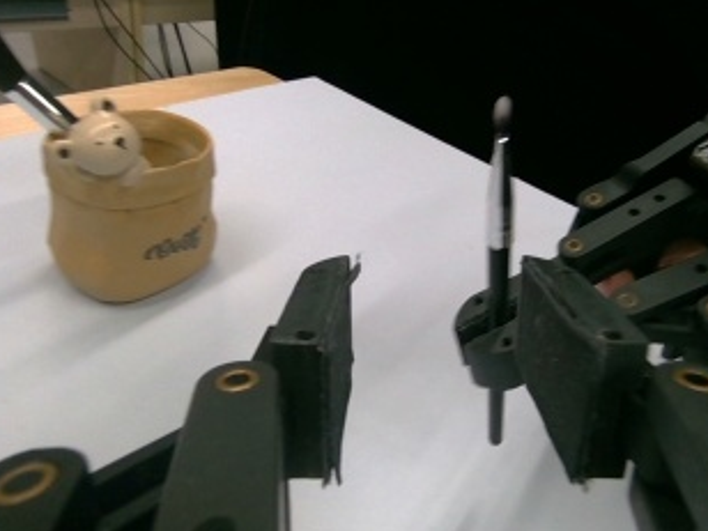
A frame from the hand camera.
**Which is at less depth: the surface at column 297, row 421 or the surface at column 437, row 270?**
Of the surface at column 297, row 421 and the surface at column 437, row 270, the lower depth value goes to the surface at column 297, row 421.

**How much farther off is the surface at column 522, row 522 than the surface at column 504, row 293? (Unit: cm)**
From the viewpoint, the surface at column 522, row 522 is farther than the surface at column 504, row 293 by approximately 7.0 centimetres.

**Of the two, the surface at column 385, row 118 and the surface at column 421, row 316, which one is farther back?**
As for the surface at column 385, row 118 and the surface at column 421, row 316, the farther away is the surface at column 385, row 118.

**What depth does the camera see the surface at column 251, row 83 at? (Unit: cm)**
The surface at column 251, row 83 lies at roughly 58.5 centimetres from the camera.

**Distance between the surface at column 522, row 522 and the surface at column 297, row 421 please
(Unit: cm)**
distance from the surface at column 522, row 522 to the surface at column 297, row 421 is roughly 18.0 centimetres

